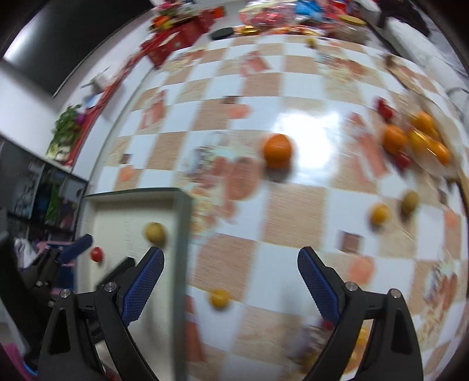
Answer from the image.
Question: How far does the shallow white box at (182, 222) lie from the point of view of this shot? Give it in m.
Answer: 0.180 meters

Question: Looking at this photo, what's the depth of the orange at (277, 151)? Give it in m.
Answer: 0.166 meters

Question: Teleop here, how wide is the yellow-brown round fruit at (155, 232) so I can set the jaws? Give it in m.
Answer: 0.029 meters

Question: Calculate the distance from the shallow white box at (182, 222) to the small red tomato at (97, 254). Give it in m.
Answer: 0.174 meters

